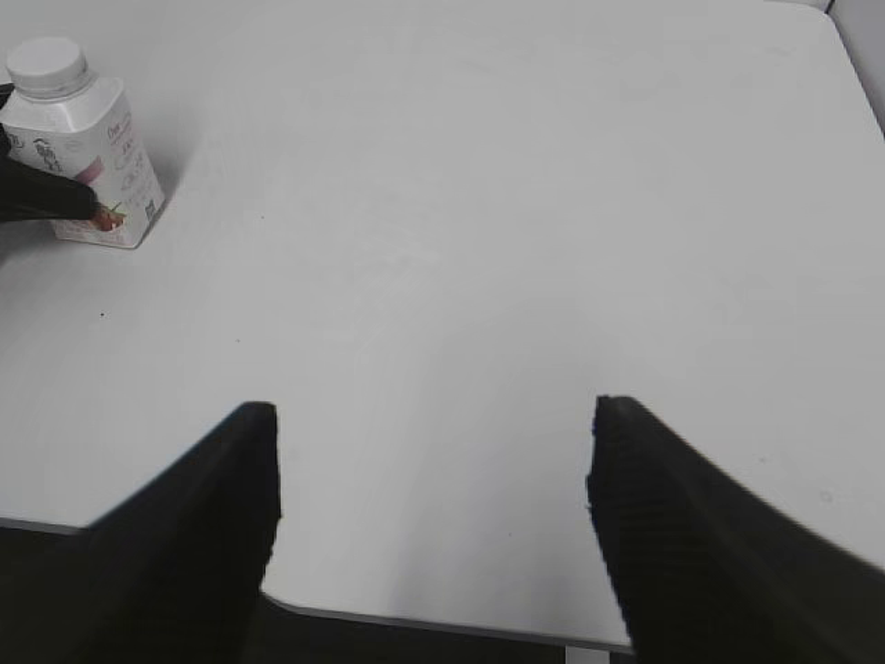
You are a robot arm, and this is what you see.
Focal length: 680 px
- Which side of the image should the cap at (47, 68) move toward to become horizontally centred?
- right
- On which side of the bottle do the gripper's jaws appear in the photo, left or right?
- right
- If the gripper moves 730 mm straight forward, do its fingertips overshoot the position level with the cap at (47, 68)? Return a boolean.
- true
